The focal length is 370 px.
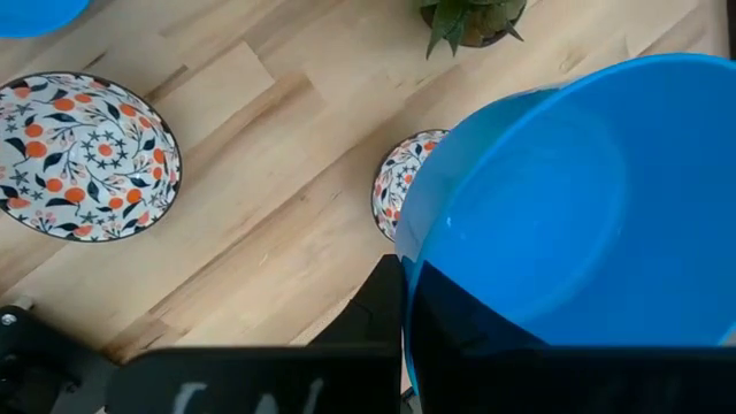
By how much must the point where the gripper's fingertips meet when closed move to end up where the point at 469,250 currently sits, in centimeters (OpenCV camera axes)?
(2.7, -0.4, 3.1)

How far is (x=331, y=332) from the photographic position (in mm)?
63

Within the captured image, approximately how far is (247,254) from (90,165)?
154 millimetres

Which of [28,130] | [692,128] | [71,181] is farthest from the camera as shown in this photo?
[71,181]

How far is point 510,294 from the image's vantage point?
0.153m

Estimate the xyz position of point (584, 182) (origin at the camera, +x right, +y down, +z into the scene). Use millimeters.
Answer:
(83, -11, 143)

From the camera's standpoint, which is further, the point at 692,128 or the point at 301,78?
the point at 301,78

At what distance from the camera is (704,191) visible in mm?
124

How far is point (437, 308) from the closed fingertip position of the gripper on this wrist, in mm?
37

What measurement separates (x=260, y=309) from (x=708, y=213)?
1.261 feet

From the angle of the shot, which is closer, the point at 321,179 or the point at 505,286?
the point at 505,286

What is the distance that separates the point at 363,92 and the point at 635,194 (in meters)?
0.271

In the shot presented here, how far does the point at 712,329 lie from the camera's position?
0.125 meters

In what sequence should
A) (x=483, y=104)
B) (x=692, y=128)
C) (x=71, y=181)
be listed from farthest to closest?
(x=483, y=104) > (x=71, y=181) > (x=692, y=128)

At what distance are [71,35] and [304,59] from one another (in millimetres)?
174

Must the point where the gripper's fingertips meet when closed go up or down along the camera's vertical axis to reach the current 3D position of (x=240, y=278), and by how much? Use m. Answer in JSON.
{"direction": "down", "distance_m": 0.052}

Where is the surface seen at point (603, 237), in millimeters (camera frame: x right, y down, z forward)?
(96, 11, 152)

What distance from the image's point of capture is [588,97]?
0.115 metres

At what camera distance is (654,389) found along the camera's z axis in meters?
0.036

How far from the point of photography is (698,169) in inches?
4.78

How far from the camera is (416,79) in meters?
0.379

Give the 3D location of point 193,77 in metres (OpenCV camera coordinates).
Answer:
(-0.149, -0.112, 0.311)

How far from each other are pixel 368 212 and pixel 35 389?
330 millimetres

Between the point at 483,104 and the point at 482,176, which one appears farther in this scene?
the point at 483,104

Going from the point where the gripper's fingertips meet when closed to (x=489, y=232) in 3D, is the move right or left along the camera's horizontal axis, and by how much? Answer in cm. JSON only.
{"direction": "right", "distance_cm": 3.5}

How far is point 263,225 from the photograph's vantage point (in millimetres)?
376

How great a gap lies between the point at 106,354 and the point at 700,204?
46.9 centimetres
